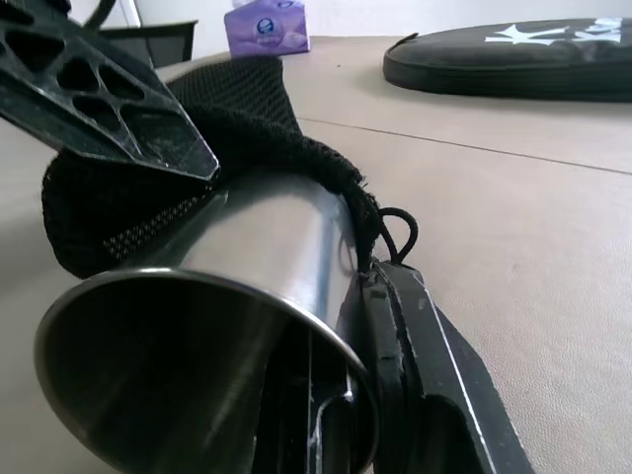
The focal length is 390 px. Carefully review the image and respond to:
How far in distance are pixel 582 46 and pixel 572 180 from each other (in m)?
0.15

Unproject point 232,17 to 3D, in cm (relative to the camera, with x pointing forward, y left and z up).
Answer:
(55.5, 11.8, 32.1)

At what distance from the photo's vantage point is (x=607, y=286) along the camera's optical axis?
0.12 meters

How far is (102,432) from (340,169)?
2.87 inches

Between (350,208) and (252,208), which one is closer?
(252,208)

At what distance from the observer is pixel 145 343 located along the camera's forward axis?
81 millimetres

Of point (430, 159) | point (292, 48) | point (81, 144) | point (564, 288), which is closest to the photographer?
point (81, 144)

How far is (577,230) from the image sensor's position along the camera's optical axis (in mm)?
144

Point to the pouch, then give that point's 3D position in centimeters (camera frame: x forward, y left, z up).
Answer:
(246, 118), at (8.5, 1.5, 2.6)

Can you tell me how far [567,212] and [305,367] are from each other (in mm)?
143

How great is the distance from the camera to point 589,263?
12.9cm

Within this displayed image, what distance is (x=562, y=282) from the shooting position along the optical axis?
0.402 feet

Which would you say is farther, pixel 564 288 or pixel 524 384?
pixel 564 288

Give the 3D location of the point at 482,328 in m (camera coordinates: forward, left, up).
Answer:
(0.111, -0.048, -0.026)

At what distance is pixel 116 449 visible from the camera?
71 mm

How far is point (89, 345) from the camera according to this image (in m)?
0.07

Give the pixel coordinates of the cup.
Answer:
(228,295)

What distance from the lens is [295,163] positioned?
9.1 centimetres
